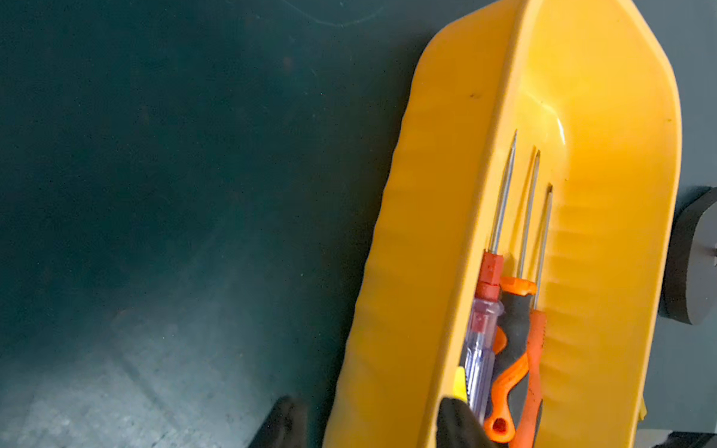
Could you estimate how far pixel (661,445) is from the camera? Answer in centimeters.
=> roughly 24.1 cm
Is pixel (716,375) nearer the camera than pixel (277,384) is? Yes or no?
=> no
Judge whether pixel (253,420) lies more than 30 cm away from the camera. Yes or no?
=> no
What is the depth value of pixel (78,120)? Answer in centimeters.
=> roughly 11.1 cm
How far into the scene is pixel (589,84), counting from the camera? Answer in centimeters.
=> roughly 20.1 cm
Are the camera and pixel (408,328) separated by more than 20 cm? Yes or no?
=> no
